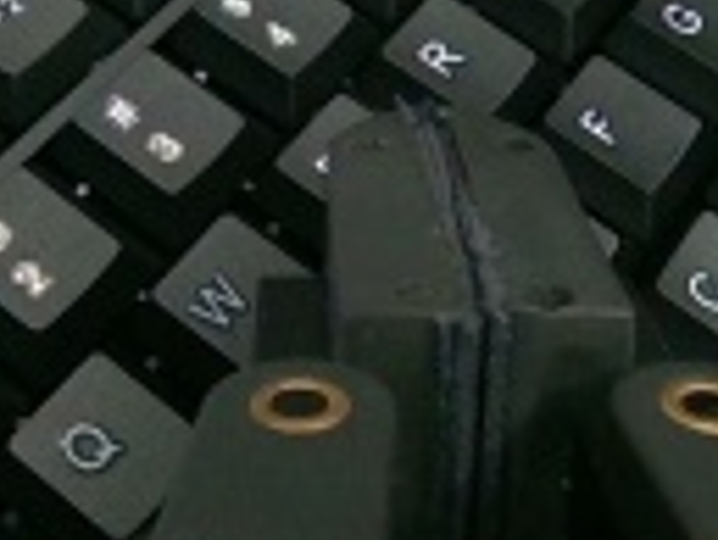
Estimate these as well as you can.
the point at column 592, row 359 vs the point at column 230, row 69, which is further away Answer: point at column 230, row 69
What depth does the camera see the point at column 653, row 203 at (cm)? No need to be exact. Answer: 13
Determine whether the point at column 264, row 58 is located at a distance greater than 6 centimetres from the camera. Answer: yep
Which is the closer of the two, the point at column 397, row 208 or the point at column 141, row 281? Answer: point at column 397, row 208
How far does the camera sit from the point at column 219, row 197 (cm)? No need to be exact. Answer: 13
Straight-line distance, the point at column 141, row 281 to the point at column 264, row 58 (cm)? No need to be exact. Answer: 3
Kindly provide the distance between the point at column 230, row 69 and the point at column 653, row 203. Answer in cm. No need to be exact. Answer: 5
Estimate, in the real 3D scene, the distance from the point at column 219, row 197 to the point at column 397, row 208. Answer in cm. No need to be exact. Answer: 4
